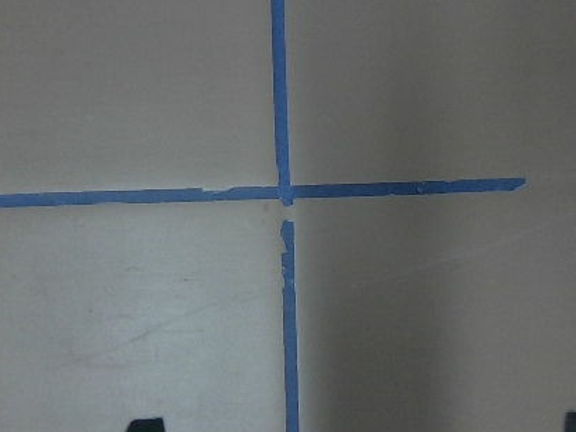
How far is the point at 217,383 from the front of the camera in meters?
0.511

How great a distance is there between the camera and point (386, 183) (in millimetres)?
499

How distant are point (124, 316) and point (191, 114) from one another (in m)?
0.164

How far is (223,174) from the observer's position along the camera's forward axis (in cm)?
50.1

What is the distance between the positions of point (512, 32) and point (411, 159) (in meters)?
0.124

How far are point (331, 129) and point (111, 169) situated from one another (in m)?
0.171

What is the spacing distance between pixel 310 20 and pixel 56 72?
19.7 centimetres

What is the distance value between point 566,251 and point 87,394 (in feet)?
1.275

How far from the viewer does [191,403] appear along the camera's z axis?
0.513 metres

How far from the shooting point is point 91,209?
0.504m

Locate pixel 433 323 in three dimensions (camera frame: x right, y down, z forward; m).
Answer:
(0.114, 0.084, 0.506)

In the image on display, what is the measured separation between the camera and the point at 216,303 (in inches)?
19.97

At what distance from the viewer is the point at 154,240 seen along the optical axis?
505mm

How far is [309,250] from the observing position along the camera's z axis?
50.4 centimetres

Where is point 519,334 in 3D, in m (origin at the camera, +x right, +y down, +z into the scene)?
(0.181, 0.093, 0.506)

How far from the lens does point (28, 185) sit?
503 mm

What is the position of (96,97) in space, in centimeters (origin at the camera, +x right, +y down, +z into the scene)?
(-14.6, -9.0, 49.8)

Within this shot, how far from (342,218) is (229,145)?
104 millimetres
